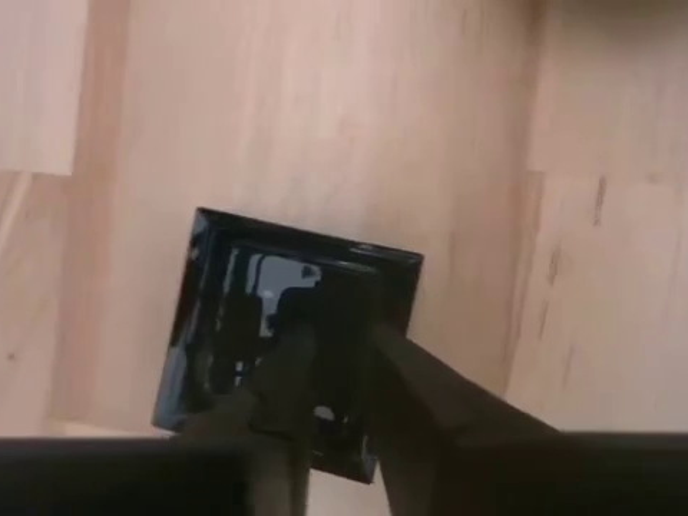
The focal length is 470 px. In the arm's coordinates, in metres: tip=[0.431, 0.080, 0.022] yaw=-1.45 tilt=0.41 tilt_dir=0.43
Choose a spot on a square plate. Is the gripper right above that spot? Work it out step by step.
Square plate: pixel (274, 274)
Going straight down, the gripper lands at: (343, 332)
Gap right in the image ~ -0.019 m
Gap up in the image ~ 0.015 m
Image right, in the arm's axes = (cos(yaw), sin(yaw)) = (cos(-1.45), sin(-1.45)) = (0.121, -0.993)
Image up, in the arm's axes = (-sin(yaw), cos(yaw)) = (0.993, 0.121)
Move = gap right * image right + gap up * image up = -0.019 * (0.121, -0.993) + 0.015 * (0.993, 0.121) = (0.013, 0.021) m
Goal = tip + move = (0.431, 0.080) + (0.013, 0.021) = (0.444, 0.101) m
Distance to move = sqrt(0.013**2 + 0.021**2) = 0.025 m
Lined up (within 0.02 m)? 0.025 >= 0.02, so no
